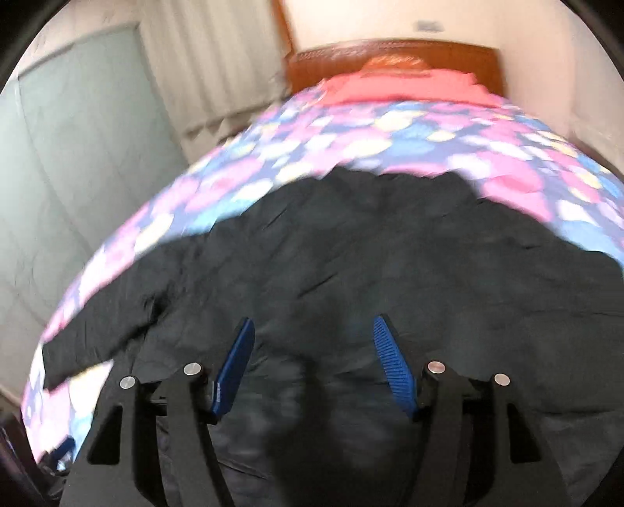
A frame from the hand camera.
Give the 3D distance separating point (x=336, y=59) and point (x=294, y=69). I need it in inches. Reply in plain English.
11.9 inches or so.
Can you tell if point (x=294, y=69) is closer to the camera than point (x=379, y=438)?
No
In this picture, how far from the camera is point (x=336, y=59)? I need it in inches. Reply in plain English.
The camera is 45.1 inches from point (x=336, y=59).
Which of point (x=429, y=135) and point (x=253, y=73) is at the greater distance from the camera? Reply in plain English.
Point (x=253, y=73) is the more distant one.
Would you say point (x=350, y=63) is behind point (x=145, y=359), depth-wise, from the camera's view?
Yes
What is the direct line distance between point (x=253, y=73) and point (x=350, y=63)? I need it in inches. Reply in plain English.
Around 28.1 inches, point to point.
